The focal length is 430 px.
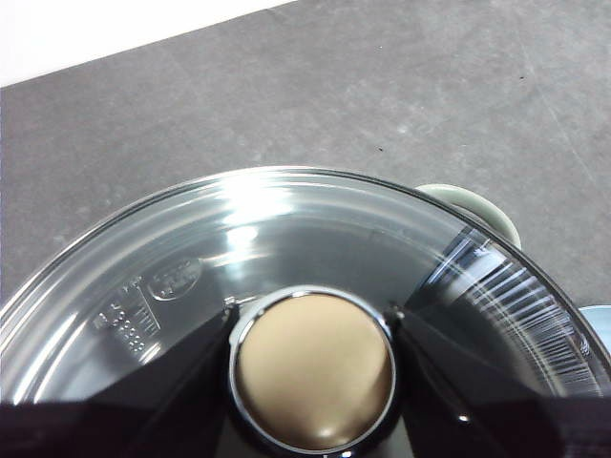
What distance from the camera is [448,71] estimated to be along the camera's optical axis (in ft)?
1.70

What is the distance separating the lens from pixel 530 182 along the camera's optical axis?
16.38 inches

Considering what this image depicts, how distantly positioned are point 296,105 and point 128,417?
0.44 m

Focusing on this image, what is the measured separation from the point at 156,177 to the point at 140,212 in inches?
8.87

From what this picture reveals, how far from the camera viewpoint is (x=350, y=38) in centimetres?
55.4

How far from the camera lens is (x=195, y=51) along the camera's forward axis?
1.724ft

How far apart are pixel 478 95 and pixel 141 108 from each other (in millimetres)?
370

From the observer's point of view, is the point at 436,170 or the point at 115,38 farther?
the point at 115,38

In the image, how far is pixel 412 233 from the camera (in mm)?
187

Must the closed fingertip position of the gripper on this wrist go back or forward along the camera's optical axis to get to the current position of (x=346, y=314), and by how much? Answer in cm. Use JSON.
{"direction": "back", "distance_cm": 2.9}

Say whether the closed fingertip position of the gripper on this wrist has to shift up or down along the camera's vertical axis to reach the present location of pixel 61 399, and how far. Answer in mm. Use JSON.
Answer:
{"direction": "down", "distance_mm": 38}

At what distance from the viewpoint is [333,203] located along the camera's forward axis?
0.19 m

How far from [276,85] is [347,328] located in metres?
0.43

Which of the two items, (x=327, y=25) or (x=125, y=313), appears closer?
(x=125, y=313)

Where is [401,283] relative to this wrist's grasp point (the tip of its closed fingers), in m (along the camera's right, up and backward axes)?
(0.038, 0.004, -0.053)

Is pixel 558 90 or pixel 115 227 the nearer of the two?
pixel 115 227

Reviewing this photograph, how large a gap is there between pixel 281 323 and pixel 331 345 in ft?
0.04

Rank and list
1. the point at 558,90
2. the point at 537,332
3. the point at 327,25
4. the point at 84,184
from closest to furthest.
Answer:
the point at 537,332 → the point at 84,184 → the point at 558,90 → the point at 327,25

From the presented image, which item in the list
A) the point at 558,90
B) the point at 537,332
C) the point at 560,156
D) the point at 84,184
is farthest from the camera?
the point at 558,90

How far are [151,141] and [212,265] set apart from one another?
0.28 metres

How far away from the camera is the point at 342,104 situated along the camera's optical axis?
0.47 meters

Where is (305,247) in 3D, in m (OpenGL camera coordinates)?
(-0.003, -0.008, -0.195)

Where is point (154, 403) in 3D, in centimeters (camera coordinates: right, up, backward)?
(-2.8, -3.1, -7.7)

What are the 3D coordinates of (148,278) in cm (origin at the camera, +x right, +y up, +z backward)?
(-7.0, -2.1, -18.6)

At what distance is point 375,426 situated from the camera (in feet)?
0.30

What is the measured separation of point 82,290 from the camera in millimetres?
179

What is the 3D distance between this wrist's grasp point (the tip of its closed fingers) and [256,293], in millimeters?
66
